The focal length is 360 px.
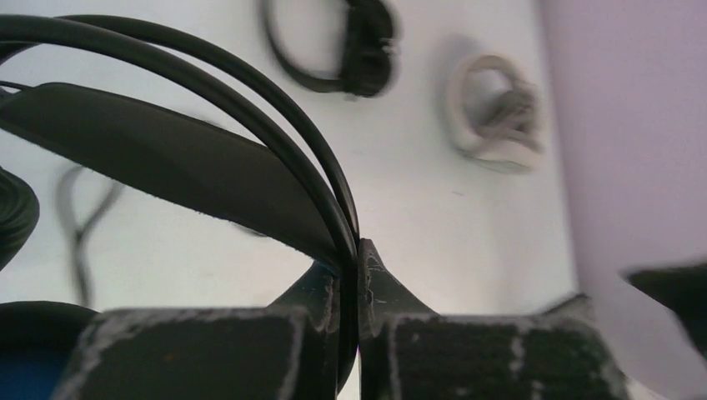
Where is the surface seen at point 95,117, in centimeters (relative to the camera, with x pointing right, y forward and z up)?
(-7.5, 10.2, 2.4)

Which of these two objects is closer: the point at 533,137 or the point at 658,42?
the point at 533,137

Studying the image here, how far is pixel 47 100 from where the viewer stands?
10.2 centimetres

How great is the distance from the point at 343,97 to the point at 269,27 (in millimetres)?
119

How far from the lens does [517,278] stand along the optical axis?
657 mm

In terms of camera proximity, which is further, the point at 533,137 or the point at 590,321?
the point at 590,321

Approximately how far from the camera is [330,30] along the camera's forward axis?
0.458 metres

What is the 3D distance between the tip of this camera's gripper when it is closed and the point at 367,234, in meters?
0.317

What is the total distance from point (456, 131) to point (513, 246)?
25.8cm

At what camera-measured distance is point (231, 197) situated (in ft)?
0.339

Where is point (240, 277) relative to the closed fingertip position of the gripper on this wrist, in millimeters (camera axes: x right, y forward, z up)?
(-116, 217, -61)

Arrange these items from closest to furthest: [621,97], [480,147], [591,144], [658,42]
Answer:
[480,147] → [658,42] → [621,97] → [591,144]

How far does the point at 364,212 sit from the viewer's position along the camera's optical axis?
1.526 ft

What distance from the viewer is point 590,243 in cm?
80.7

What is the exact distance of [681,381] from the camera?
2.311 ft

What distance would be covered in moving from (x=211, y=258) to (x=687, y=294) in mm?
411

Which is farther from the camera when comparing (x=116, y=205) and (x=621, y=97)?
(x=621, y=97)

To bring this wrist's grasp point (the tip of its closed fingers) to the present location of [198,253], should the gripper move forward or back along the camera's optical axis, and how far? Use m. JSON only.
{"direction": "forward", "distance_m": 0.195}

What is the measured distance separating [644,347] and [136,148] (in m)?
0.984

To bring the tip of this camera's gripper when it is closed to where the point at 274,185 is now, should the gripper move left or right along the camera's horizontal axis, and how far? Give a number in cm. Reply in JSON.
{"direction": "left", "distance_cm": 2.2}

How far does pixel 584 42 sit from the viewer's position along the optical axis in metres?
0.773

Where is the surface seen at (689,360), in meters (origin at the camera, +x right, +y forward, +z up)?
(0.646, 0.692, -0.310)

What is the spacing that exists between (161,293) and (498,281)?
1.715 ft

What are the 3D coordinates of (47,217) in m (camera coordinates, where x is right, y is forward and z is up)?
(-0.246, 0.283, -0.013)

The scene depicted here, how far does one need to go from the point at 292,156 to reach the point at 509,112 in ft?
1.732

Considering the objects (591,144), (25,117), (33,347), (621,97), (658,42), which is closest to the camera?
(25,117)

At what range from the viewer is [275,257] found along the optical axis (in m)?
0.390
